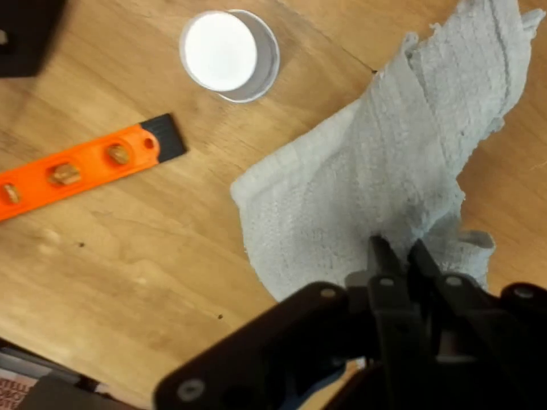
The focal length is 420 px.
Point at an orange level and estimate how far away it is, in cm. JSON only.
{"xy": [127, 151], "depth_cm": 39.0}
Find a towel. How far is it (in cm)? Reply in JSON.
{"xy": [353, 184], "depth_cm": 17.8}
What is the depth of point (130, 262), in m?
0.440
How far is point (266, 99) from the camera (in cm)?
39.2
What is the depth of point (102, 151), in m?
0.386
